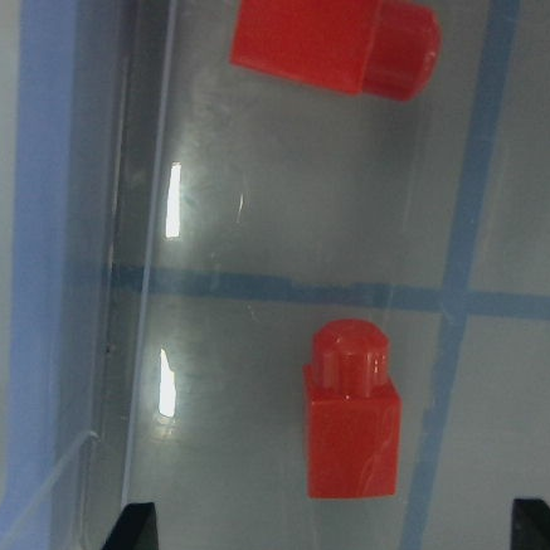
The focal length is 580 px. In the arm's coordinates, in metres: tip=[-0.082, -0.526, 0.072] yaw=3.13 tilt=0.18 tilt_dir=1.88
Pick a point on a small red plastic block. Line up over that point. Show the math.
Small red plastic block: at (351, 429)
Spot straight below the gripper: (316, 445)
Offset right in the picture ≈ 0.012 m
Offset up in the picture ≈ 0.006 m
Picture right, in the arm's axes = (cos(yaw), sin(yaw)) = (cos(3.13), sin(3.13)) = (-1.000, 0.012)
Picture up, in the arm's axes = (-sin(yaw), cos(yaw)) = (-0.012, -1.000)
Move = offset right × picture right + offset up × picture up = 0.012 × (-1.000, 0.012) + 0.006 × (-0.012, -1.000) = (-0.012, -0.006) m
New position = tip + move = (-0.082, -0.526) + (-0.012, -0.006) = (-0.094, -0.532) m
Length of the move = √((-0.012)² + (-0.006)²) = 0.013 m
Lined up before moving (within 0.02 m)? 0.013 < 0.02, so yes
